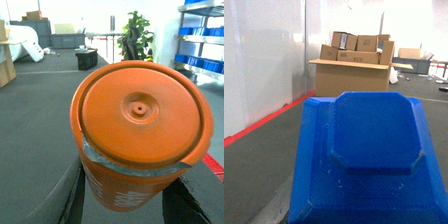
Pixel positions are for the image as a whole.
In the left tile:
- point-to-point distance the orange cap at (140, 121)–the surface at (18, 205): 40.7 centimeters
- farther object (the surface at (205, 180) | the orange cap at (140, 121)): the surface at (205, 180)
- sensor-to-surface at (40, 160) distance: 49.3 centimeters
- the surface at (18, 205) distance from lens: 36.6 centimeters
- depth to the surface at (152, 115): 6.5 centimeters
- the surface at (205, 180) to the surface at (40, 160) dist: 41.2 centimeters
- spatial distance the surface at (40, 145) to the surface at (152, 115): 55.2 centimeters
